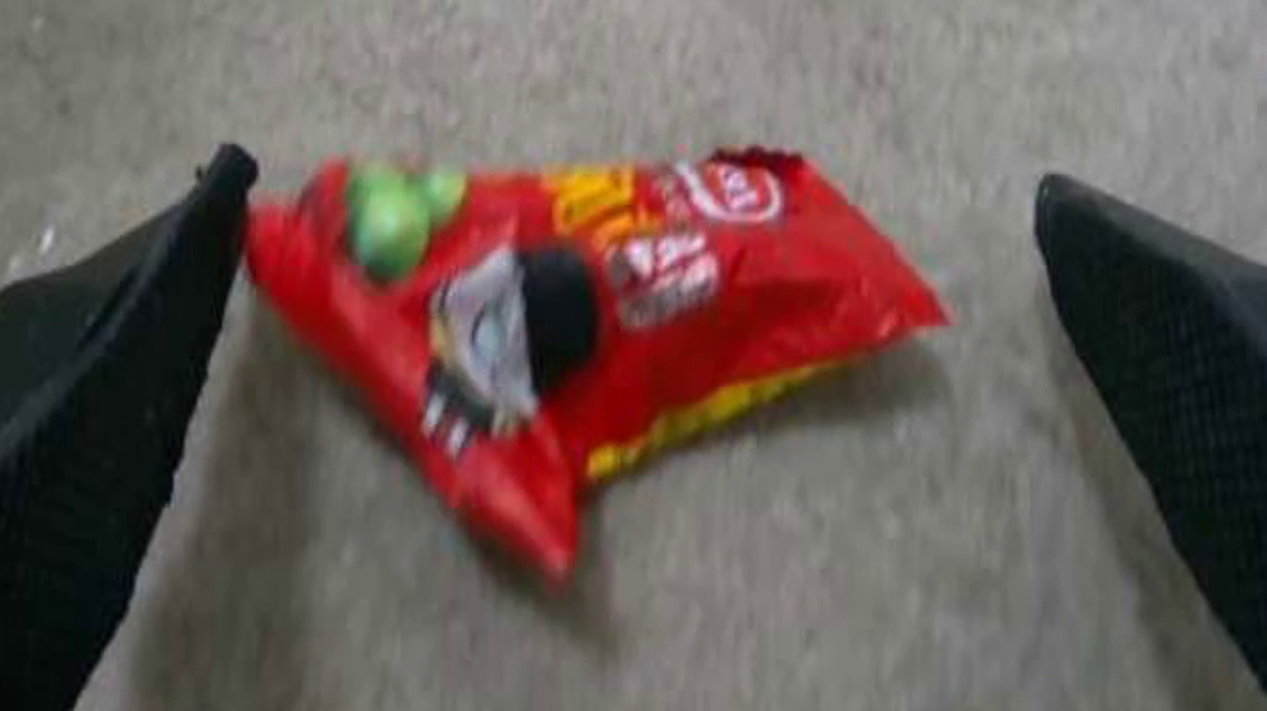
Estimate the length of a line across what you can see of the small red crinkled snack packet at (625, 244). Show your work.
Actual size ~ 5.6 cm
Edges: (374, 414), (769, 148)
Size in pixels = sqrt((769 - 374)**2 + (414 - 148)**2) = 476 px
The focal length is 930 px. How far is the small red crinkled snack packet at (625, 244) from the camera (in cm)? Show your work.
Depth = focal length * actual size / size in pixels = 930 * 5.6 / 476 = 10.9 cm
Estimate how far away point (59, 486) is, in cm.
8.0
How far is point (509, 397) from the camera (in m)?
0.104
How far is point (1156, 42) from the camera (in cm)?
14.7
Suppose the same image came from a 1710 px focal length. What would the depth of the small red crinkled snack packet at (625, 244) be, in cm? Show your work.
Depth = focal length * actual size / size in pixels = 1710 * 5.6 / 476 = 20.1 cm
